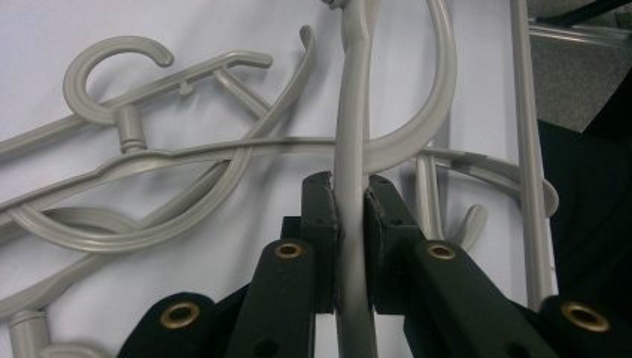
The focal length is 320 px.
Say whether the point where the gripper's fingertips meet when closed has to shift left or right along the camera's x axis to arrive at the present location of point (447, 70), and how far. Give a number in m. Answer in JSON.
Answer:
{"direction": "right", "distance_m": 0.054}

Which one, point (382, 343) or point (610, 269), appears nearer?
point (382, 343)

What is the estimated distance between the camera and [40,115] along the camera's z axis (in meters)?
0.221

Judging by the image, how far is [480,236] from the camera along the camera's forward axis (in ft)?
0.607

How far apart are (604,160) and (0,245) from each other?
0.452m

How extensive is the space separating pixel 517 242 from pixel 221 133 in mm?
193

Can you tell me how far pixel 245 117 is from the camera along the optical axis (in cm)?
22.1

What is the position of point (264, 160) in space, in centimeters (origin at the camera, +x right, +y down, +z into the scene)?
(-3.3, -1.2, 20.7)

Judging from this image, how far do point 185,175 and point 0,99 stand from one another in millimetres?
154

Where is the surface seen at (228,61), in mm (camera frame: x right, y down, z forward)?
(-59, -79, 218)

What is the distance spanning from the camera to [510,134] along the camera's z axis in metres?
0.215

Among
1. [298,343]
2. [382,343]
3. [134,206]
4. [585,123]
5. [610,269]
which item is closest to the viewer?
[298,343]

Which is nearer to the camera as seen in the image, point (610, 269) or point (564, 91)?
point (610, 269)

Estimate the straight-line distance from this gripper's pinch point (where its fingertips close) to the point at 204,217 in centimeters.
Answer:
9.1

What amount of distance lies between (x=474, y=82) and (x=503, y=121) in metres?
0.036

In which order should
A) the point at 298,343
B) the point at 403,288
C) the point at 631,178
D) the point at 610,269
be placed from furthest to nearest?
the point at 631,178 → the point at 610,269 → the point at 403,288 → the point at 298,343

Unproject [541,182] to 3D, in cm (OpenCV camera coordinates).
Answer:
(12.4, 0.2, 17.6)

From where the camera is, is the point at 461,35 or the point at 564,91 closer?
the point at 461,35

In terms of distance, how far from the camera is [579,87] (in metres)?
1.100

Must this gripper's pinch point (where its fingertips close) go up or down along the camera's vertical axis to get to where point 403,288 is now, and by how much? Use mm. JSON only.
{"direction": "down", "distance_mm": 19}

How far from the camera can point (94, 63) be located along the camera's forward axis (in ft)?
0.652

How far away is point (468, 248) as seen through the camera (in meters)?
0.171

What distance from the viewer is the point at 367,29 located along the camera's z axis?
130 millimetres

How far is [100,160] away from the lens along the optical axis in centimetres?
20.6

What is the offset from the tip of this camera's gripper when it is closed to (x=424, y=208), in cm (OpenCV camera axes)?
(5.0, 0.8, 6.4)

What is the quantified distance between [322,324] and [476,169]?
0.121 m

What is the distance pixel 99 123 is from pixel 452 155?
0.202 meters
